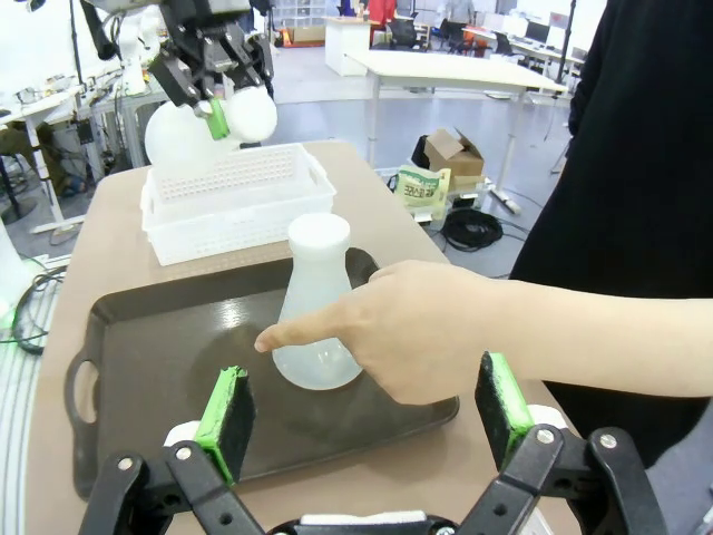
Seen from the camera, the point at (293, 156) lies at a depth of 72.3 cm.
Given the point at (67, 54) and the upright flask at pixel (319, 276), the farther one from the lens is the point at (67, 54).
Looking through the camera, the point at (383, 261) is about 58.0 cm away.
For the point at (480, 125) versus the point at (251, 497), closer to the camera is the point at (251, 497).
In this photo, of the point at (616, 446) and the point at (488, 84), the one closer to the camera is the point at (616, 446).
